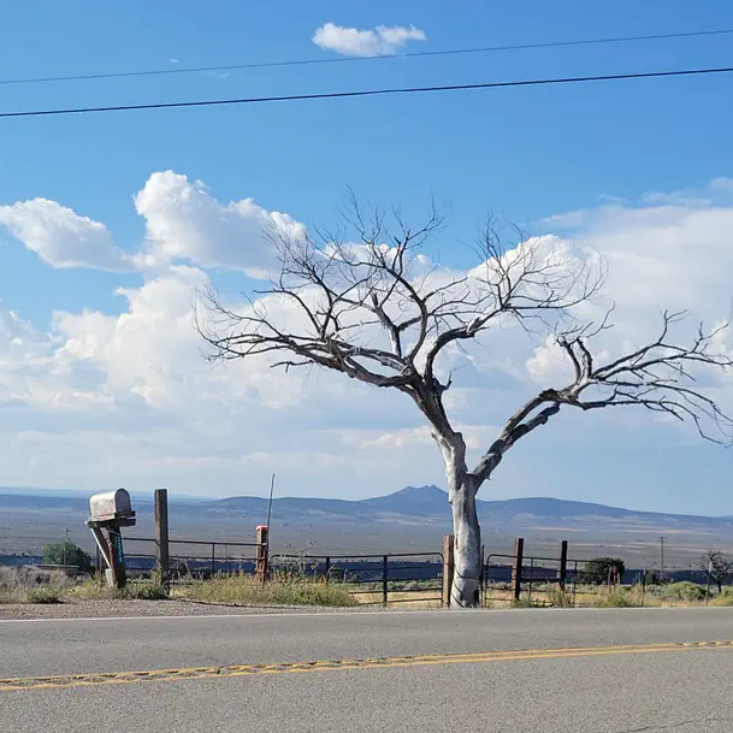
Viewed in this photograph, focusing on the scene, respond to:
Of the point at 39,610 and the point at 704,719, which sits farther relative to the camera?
the point at 39,610

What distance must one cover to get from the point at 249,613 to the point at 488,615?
3413 millimetres

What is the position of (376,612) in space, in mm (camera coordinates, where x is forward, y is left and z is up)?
(16973, -137, -3454)

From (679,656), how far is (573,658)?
4.29 feet

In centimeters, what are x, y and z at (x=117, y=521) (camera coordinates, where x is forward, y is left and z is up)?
(1866, 383, -239)

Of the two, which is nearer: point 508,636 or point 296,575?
point 508,636

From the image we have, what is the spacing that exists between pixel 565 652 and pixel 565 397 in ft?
49.9

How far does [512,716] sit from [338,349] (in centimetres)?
1848

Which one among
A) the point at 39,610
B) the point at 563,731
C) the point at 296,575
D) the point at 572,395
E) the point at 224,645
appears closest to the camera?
the point at 563,731

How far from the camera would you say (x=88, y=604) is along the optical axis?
1665cm

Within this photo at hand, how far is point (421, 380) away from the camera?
26841 mm

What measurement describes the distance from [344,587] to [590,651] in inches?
346

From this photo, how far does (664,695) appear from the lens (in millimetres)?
9881

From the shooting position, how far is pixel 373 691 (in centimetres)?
948

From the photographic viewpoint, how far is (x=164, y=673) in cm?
1001

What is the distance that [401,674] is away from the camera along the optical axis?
10388 mm

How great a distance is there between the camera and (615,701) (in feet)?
31.1

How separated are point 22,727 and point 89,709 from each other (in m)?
0.70

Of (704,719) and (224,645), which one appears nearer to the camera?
(704,719)

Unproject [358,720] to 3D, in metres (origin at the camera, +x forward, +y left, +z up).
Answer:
(8.34, 0.06, -2.44)

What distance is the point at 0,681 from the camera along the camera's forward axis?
9.41 metres

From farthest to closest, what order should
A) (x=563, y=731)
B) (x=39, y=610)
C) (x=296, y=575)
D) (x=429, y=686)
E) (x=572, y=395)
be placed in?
(x=572, y=395), (x=296, y=575), (x=39, y=610), (x=429, y=686), (x=563, y=731)

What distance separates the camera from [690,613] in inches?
737
